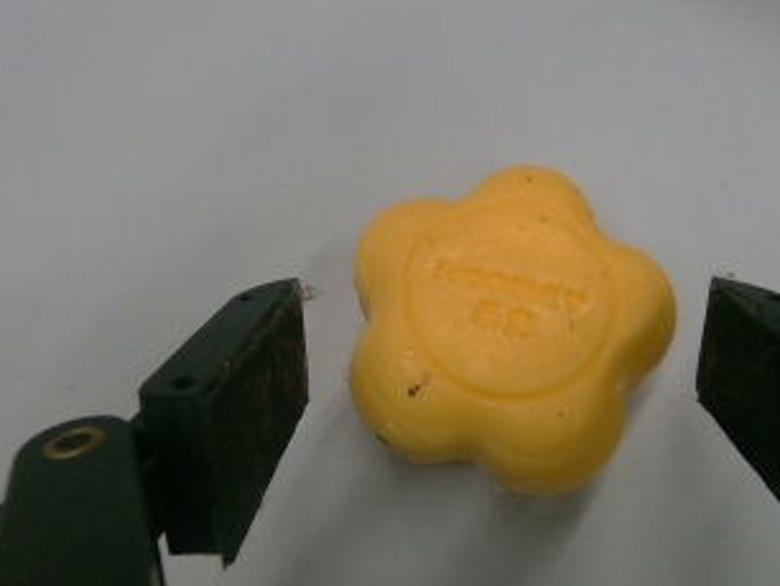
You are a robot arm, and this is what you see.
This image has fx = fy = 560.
**How wide is the yellow soap near x=521, y=309 from the gripper's point of view?
1. 11.3 cm
2. 6.0 cm**
2. 6.0 cm

